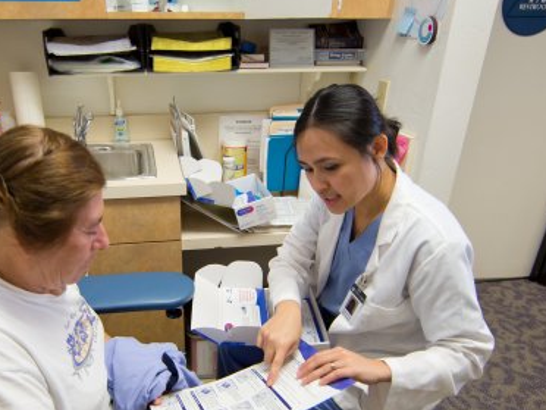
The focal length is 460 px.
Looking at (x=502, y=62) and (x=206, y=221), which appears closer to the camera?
(x=206, y=221)

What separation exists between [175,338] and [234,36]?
4.19 feet

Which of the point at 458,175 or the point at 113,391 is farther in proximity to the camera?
the point at 458,175

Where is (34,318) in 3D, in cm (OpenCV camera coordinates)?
(-41, 19, 71)

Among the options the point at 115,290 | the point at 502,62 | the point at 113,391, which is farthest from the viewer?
the point at 502,62

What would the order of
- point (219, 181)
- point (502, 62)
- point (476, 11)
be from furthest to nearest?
1. point (502, 62)
2. point (219, 181)
3. point (476, 11)

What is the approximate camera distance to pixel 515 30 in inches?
98.4

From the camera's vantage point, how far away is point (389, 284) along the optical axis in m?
1.11

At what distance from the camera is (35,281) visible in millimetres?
716

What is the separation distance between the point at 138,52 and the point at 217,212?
2.45ft

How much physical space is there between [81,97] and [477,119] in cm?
197

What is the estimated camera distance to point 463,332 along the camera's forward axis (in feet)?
3.44

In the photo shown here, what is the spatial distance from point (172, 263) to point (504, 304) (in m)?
1.97

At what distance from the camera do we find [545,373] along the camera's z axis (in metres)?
2.21

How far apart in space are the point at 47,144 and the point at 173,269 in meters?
1.14

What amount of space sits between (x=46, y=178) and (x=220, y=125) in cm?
162

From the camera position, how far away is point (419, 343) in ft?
3.92

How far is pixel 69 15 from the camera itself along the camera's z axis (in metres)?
1.62

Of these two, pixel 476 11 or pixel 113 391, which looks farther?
pixel 476 11

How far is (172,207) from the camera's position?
66.5 inches

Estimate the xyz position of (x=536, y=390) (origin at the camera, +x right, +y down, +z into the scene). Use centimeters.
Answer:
(111, 82, 209)

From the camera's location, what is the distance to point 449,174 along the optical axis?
183 centimetres

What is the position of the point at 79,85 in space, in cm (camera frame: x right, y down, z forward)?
(-89, -53, 203)
